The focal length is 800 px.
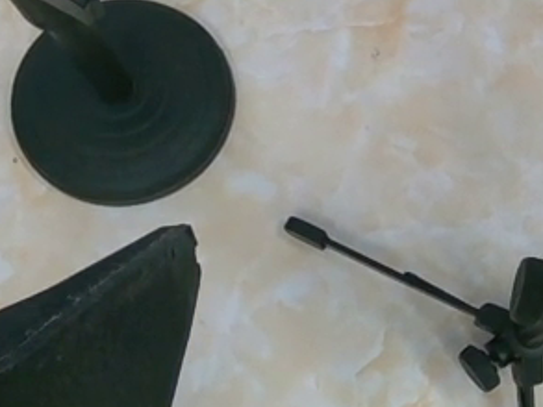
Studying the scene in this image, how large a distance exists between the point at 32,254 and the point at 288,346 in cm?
13.3

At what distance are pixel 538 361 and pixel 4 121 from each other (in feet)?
0.95

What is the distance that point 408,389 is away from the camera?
38.6cm

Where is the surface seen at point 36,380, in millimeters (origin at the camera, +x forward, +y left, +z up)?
(98, 26, -20)

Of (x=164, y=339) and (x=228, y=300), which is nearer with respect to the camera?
(x=164, y=339)

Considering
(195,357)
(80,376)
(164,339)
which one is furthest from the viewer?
(195,357)

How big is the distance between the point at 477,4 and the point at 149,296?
34.9 cm

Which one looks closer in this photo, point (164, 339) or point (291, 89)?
point (164, 339)

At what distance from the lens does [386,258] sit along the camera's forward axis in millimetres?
402

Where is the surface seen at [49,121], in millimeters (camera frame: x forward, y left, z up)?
(415, 106, 41)

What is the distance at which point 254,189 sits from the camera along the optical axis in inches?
16.38

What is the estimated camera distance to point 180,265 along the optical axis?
14.9 centimetres

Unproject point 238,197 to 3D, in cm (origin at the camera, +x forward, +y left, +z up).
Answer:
(41.6, 1.5, 0.4)

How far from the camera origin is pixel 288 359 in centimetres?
39.5

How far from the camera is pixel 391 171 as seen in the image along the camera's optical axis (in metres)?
0.41

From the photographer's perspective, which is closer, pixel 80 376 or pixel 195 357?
pixel 80 376

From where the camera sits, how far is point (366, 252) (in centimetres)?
40.3

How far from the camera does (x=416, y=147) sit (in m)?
0.41

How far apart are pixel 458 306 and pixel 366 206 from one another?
0.07 m

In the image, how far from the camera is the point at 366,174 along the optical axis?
1.354 ft

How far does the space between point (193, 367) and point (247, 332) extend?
2.9 cm

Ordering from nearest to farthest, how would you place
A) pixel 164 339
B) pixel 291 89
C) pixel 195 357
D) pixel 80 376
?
pixel 80 376 → pixel 164 339 → pixel 195 357 → pixel 291 89
